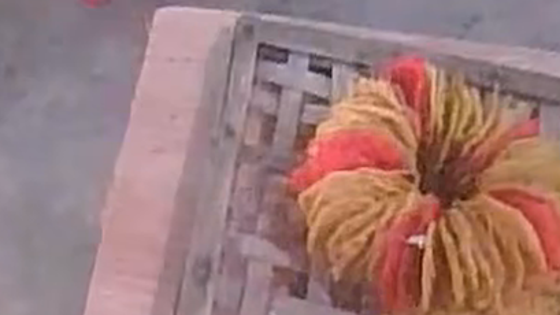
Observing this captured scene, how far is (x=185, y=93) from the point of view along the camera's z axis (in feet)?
2.707

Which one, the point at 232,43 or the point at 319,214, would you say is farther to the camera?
the point at 232,43

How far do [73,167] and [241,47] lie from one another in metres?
0.858

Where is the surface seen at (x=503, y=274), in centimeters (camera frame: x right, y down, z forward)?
(13.6, 7.1, 66.8)

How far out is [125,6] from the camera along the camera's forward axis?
5.888 feet

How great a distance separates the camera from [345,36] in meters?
0.841

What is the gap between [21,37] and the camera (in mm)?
1744

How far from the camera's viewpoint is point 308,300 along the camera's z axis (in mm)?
713

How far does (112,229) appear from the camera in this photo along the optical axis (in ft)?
2.379

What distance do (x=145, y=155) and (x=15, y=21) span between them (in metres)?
1.056

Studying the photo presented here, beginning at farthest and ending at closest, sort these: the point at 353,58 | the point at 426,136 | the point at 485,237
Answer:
the point at 353,58 > the point at 426,136 > the point at 485,237

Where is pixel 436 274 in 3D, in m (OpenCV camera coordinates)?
(0.097, 0.073, 0.679)

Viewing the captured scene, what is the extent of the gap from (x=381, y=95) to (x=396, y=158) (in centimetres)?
5.1

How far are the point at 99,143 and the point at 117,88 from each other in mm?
129

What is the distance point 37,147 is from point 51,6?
28.6 centimetres

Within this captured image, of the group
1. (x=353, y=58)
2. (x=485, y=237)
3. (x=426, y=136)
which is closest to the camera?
(x=485, y=237)

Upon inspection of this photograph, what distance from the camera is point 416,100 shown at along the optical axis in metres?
0.741

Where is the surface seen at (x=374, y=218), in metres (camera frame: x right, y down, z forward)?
(0.058, 0.038, 0.677)

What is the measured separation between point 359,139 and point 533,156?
0.112 m

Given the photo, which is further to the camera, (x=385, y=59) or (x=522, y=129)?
(x=385, y=59)

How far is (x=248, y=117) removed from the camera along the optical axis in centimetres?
78.4

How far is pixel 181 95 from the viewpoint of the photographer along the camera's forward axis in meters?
0.825

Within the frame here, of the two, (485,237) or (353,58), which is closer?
(485,237)
